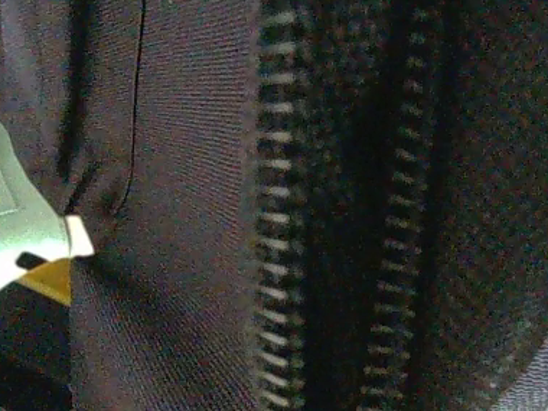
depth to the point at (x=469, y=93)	2.5 inches
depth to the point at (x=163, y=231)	8.4 inches
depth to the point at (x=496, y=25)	2.5 inches
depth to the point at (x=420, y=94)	2.5 inches
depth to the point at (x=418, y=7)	2.4 inches
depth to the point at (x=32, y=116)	10.7 inches
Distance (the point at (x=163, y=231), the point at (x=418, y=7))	6.4 inches
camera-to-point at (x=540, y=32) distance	2.5 inches
